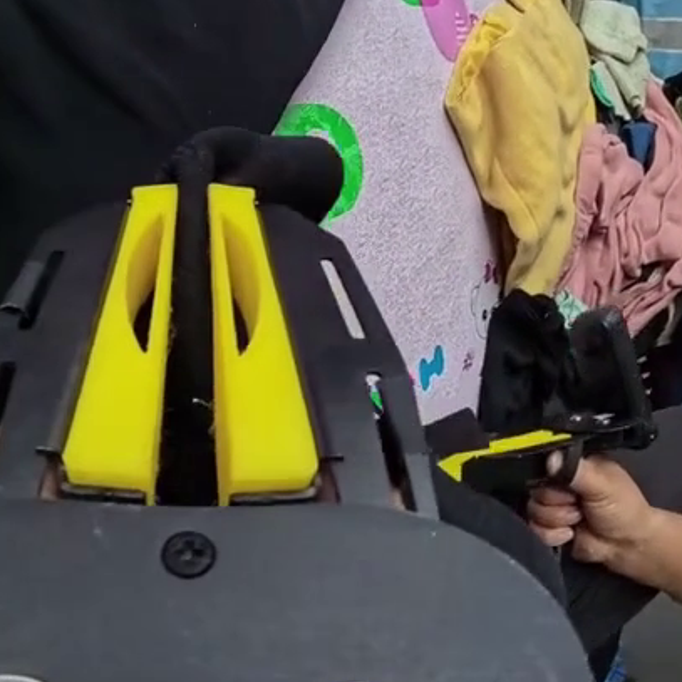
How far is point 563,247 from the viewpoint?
64.2 centimetres

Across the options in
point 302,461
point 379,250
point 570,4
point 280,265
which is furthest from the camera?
point 570,4

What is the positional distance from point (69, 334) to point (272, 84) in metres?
0.26

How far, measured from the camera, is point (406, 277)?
0.45 m

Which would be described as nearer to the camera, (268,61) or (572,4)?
(268,61)

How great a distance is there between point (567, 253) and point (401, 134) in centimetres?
36.8

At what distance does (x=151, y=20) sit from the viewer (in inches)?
7.54

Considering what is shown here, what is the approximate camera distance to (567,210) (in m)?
0.64

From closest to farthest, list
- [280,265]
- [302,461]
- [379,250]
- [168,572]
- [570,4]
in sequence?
1. [168,572]
2. [302,461]
3. [280,265]
4. [379,250]
5. [570,4]

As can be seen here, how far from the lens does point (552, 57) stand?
1.965ft

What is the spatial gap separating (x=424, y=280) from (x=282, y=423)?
1.365 ft

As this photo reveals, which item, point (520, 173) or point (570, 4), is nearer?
point (520, 173)

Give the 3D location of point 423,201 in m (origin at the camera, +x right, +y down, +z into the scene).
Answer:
(0.084, -0.130, 0.458)

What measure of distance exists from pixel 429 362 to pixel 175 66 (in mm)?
380

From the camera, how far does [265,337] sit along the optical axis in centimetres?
8.6

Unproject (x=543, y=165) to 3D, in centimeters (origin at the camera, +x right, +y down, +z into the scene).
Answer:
(24.8, -18.3, 52.2)

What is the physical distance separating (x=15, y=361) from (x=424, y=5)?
1.835 ft

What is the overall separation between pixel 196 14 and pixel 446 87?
1.163 ft

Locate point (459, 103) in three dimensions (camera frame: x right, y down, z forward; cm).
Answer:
(14.6, -24.8, 48.5)

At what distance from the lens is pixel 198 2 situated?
0.21 m

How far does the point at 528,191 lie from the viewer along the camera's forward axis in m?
0.52

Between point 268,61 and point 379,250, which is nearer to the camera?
point 268,61

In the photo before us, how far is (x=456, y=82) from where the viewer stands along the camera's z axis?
19.28 inches
